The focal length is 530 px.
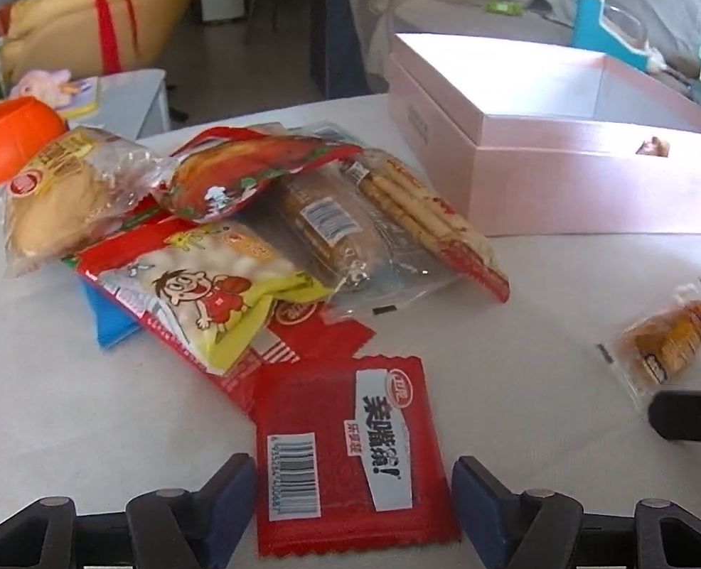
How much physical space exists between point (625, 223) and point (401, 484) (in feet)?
0.703

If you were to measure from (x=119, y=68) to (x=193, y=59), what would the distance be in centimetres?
123.6

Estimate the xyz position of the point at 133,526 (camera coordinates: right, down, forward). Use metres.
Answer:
(-0.038, 0.041, 0.081)

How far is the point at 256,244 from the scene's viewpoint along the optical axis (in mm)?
211

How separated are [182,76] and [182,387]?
2.586 meters

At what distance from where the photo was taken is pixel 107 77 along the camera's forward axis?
3.390 feet

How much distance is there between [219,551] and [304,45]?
9.956 ft

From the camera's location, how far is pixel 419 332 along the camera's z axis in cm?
21.5

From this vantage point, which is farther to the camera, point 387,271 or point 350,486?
point 387,271

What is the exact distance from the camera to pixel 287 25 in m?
3.234

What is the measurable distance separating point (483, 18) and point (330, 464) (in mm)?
1467

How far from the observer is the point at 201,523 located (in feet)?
0.300

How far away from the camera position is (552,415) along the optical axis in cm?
18.0

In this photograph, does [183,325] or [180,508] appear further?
[183,325]

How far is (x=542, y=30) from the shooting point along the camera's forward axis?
1261mm

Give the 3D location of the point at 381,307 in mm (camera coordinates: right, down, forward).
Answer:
(13, 10, 226)

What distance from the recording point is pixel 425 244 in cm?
21.5

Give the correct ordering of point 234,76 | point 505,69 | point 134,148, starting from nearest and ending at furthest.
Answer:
point 134,148 → point 505,69 → point 234,76

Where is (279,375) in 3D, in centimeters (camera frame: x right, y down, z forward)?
(-2.5, 3.2, 18.6)

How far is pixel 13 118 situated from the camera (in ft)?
1.572

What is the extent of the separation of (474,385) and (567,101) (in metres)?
0.344

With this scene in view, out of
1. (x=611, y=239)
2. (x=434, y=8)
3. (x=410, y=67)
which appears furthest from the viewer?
(x=434, y=8)

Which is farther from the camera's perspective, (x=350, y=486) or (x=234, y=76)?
(x=234, y=76)
